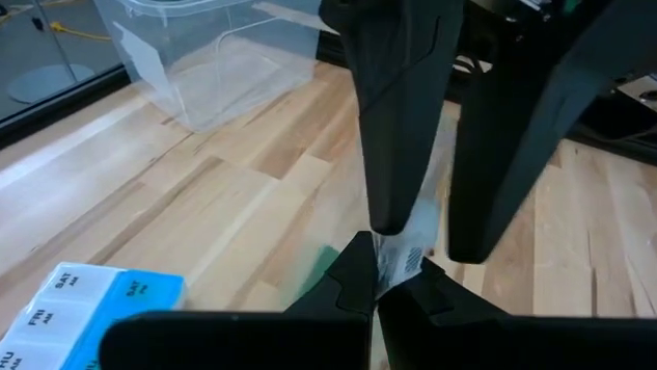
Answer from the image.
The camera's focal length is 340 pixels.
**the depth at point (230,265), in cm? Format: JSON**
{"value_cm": 28.7}

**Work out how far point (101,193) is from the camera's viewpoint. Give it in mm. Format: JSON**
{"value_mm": 328}

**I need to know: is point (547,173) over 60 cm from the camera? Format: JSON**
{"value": false}

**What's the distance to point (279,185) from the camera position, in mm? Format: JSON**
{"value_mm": 360}

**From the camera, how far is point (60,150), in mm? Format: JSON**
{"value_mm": 364}

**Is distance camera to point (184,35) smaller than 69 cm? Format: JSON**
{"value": true}

